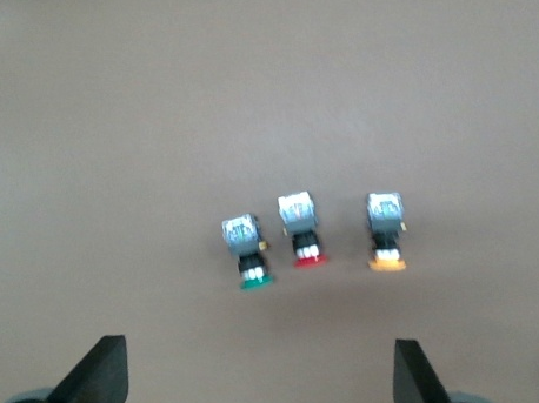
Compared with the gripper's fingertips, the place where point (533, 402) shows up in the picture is lower.
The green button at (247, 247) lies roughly 32.9 centimetres from the fingertips.
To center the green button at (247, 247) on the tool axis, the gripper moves 3.7 centimetres left and 4.5 centimetres down.
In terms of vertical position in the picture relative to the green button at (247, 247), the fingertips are further down.
